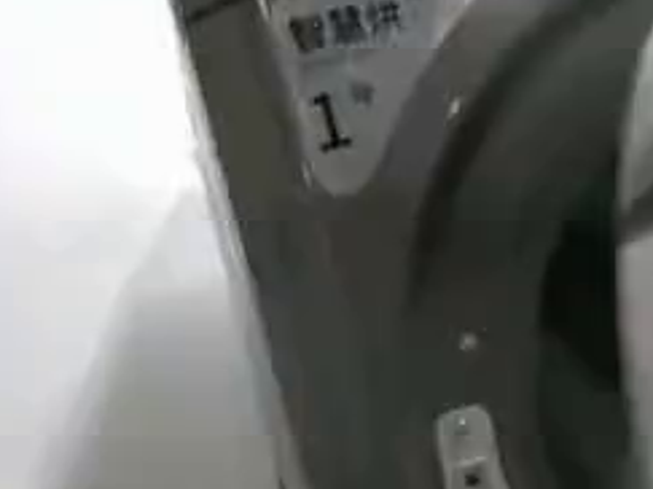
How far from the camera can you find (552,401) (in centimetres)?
50.3

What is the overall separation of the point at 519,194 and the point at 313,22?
15.3cm

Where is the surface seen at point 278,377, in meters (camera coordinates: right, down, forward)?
(-0.028, 0.079, 0.529)

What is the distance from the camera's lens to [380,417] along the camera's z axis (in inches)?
19.44

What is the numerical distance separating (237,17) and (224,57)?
24mm

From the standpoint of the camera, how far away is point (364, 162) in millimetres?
513

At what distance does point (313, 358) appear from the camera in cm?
51.2

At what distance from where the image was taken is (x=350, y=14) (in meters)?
0.525

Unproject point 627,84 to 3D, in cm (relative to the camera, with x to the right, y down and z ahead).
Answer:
(17.8, -9.4, 51.6)

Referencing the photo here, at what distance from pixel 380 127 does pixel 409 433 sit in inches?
6.89

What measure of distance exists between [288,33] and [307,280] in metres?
0.140

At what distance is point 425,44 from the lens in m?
0.524

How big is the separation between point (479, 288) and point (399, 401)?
8.1 centimetres

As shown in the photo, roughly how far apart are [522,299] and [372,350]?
0.311ft

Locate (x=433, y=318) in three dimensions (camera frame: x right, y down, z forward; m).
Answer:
(0.062, 0.043, 0.506)

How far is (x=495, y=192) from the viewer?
1.701 feet

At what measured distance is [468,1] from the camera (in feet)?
1.734

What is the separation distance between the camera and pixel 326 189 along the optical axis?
51.1cm
